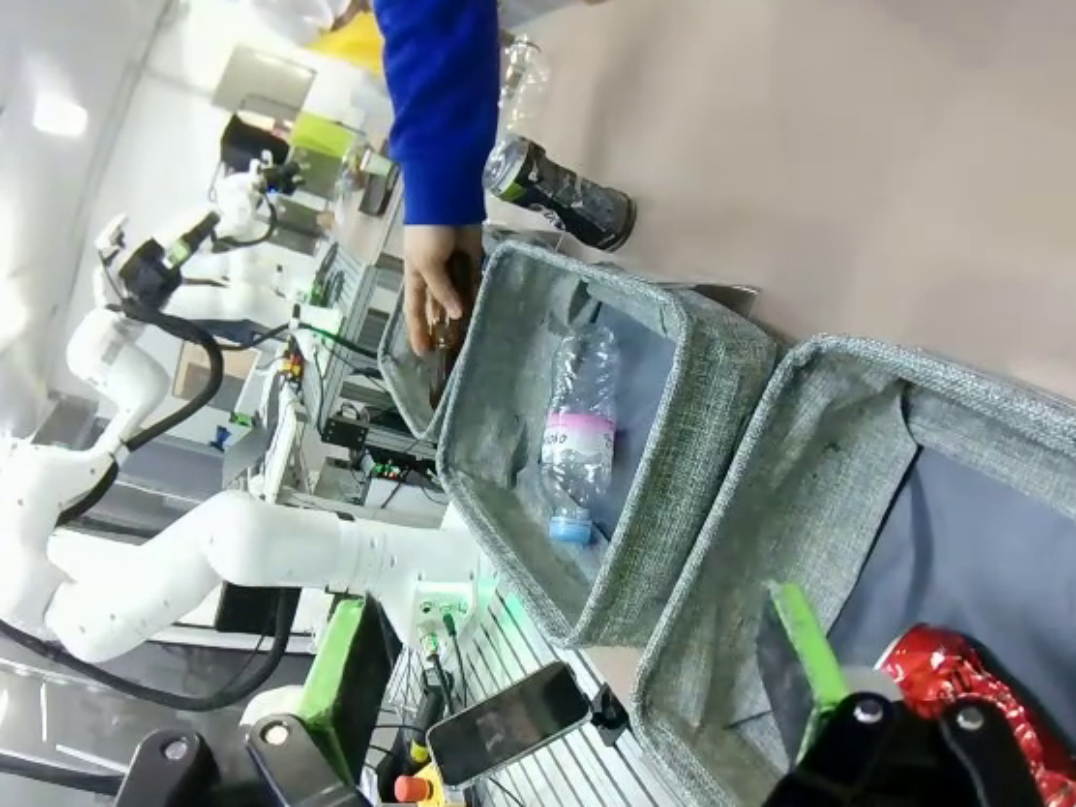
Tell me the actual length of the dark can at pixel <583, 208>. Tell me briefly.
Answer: Roughly 141 millimeters at its longest.
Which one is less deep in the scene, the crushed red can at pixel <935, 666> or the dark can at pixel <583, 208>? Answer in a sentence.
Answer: The crushed red can sits closer.
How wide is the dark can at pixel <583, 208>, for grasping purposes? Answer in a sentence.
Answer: I'd put it at 46 millimeters.
